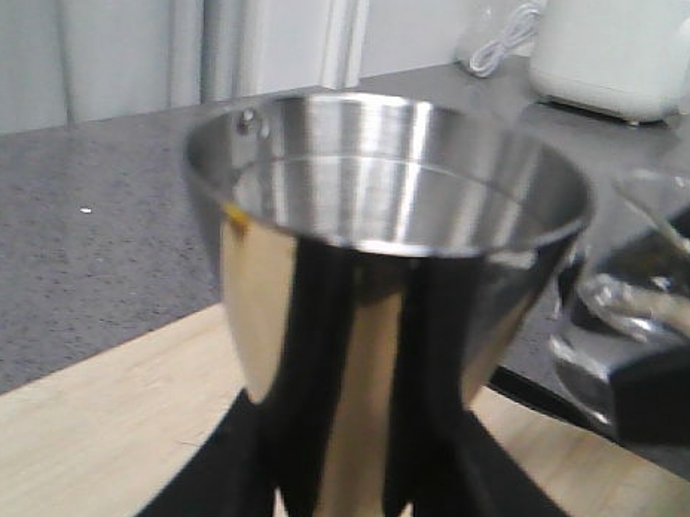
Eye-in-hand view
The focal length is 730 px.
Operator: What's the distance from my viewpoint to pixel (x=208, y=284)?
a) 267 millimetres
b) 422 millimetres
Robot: b
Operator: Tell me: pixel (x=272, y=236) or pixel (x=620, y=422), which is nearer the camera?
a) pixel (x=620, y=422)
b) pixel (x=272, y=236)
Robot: b
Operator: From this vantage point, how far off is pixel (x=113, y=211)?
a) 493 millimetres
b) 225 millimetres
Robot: a
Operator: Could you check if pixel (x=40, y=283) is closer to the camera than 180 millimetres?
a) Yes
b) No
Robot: b
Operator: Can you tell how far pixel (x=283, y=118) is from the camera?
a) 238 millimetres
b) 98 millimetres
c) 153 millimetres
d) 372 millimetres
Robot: b
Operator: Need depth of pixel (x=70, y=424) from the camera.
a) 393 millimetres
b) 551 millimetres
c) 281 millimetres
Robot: c
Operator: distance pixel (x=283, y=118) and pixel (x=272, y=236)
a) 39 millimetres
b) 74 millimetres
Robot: a
